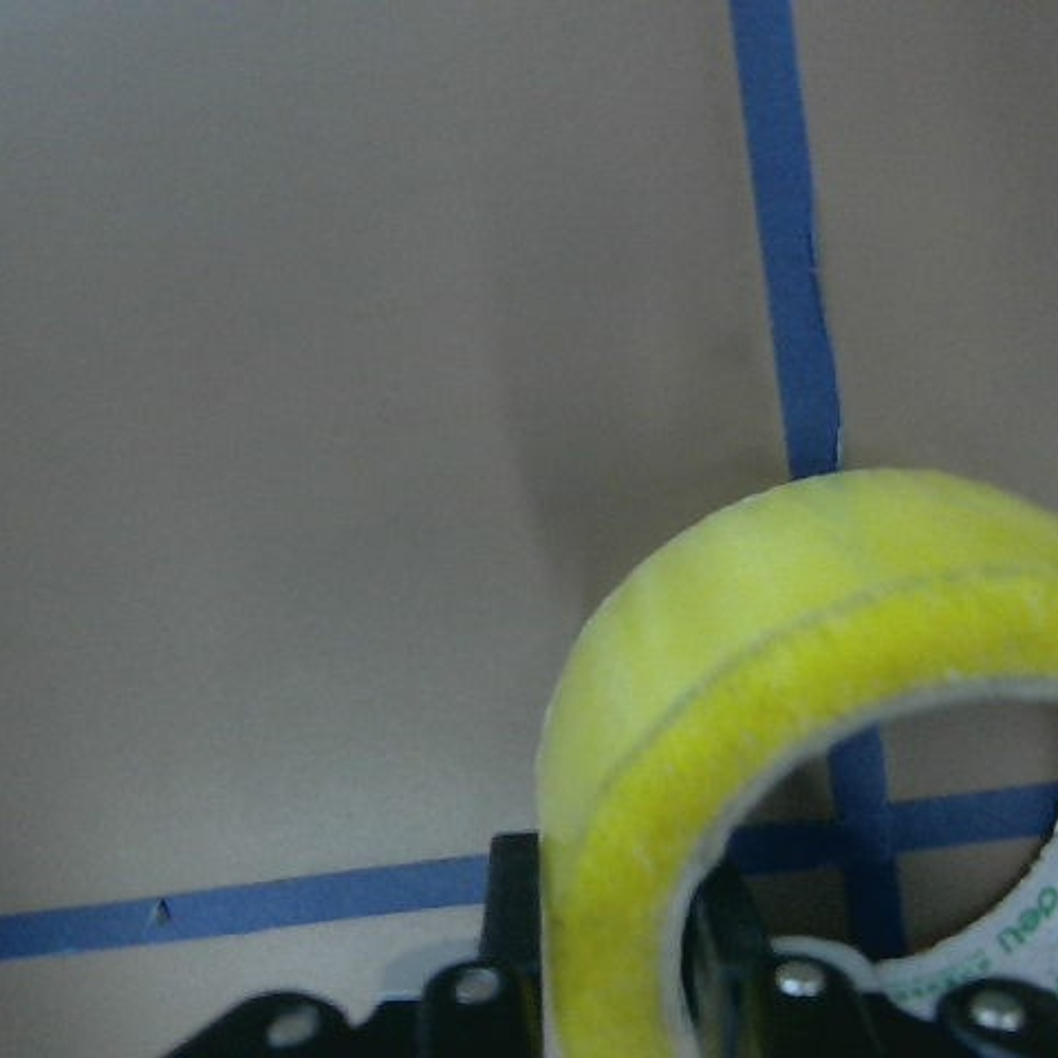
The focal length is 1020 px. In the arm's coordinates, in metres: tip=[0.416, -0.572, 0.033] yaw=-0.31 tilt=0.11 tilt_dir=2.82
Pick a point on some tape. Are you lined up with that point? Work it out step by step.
Tape: pixel (838, 605)
Spot straight below the gripper: (609, 905)
Gap right in the image ≈ 0.030 m
Gap up in the image ≈ 0.052 m
Image right, in the arm's axes = (cos(yaw), sin(yaw)) = (cos(-0.31), sin(-0.31)) = (0.952, -0.305)
Image up, in the arm's axes = (-sin(yaw), cos(yaw)) = (0.305, 0.952)
Move = gap right × image right + gap up × image up = 0.030 × (0.952, -0.305) + 0.052 × (0.305, 0.952) = (0.044, 0.040) m
New position = tip + move = (0.416, -0.572) + (0.044, 0.040) = (0.460, -0.532) m
Distance to move = √(0.044² + 0.040²) = 0.059 m
Lined up (within 0.02 m)? 0.059 ≥ 0.02, so no
